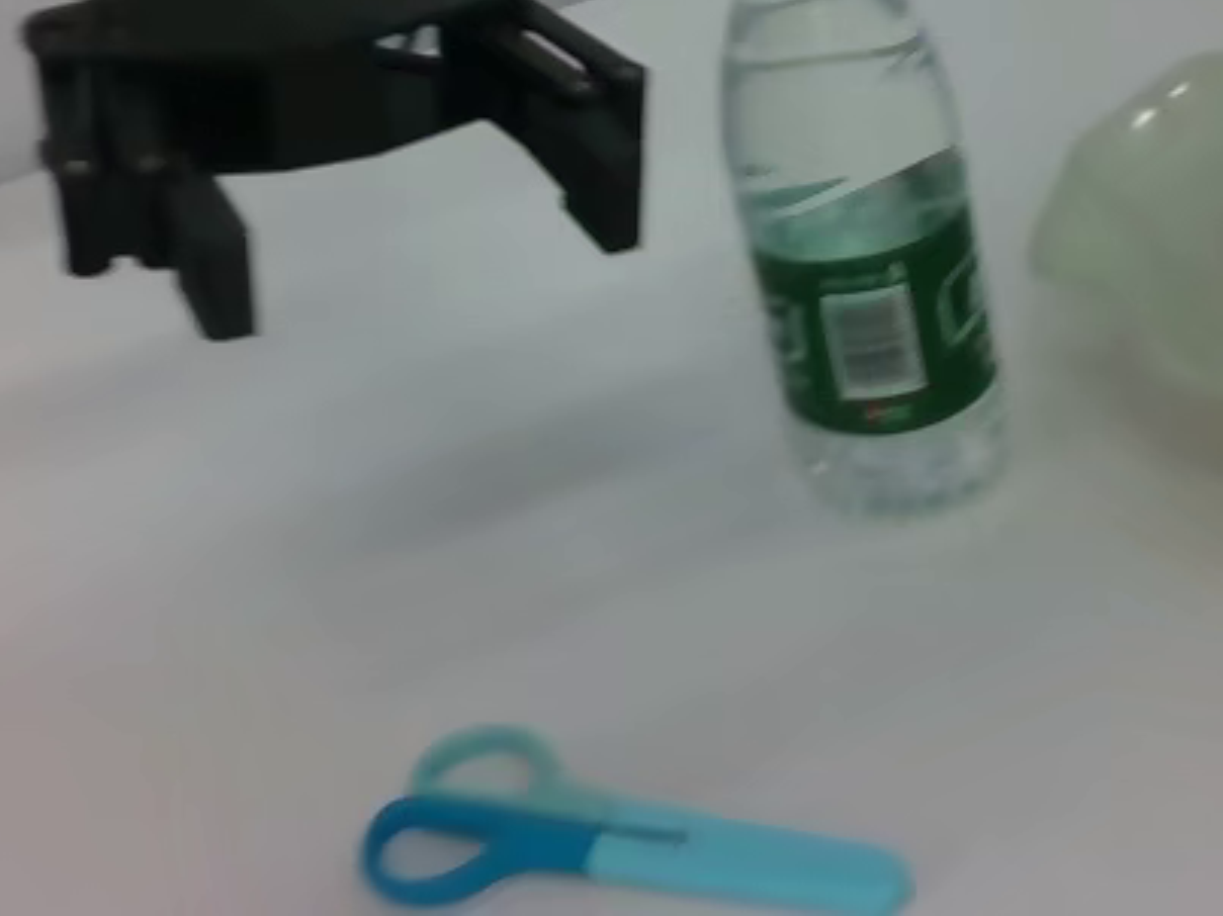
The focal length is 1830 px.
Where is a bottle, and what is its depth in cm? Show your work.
Pixel: (839, 119)
Edges: (736, 200), (961, 148)
Size in pixels = √((961 - 736)² + (200 - 148)²) = 231 px
Physical size ≈ 5.7 cm
Depth = focal length × physical size / size in pixels = 1830 × 5.7 / 231 = 45.2 cm
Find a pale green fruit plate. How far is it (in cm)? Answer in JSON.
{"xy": [1178, 219], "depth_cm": 54.1}
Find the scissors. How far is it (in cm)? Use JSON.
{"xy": [556, 826], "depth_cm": 40.5}
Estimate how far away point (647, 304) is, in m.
0.620
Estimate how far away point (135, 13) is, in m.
0.350
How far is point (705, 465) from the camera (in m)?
0.528
